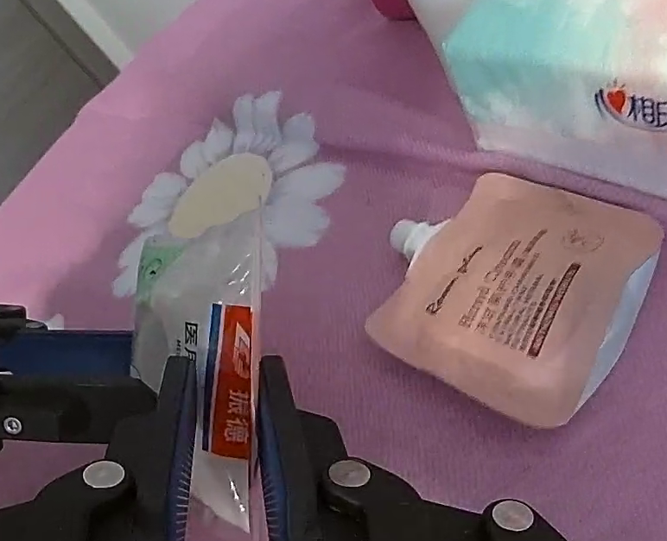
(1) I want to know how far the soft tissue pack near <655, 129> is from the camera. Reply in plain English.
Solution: The z-distance from the camera to the soft tissue pack near <655, 129> is 12.0 centimeters.
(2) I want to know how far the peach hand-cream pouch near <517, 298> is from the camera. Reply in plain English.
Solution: The z-distance from the camera to the peach hand-cream pouch near <517, 298> is 13.8 centimeters.
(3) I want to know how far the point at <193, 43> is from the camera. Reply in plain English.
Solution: The z-distance from the camera to the point at <193, 43> is 41.6 centimeters.
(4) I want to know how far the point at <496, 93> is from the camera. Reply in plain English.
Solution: The z-distance from the camera to the point at <496, 93> is 15.4 centimeters.
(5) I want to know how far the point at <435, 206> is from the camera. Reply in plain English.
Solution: The z-distance from the camera to the point at <435, 206> is 19.1 centimeters.
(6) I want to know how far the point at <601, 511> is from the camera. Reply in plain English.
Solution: The z-distance from the camera to the point at <601, 511> is 11.0 centimeters.
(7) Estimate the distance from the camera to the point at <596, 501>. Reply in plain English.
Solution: From the viewpoint of this photo, the point at <596, 501> is 11.2 centimeters away.
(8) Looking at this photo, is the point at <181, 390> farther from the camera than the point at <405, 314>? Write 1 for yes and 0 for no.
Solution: 0
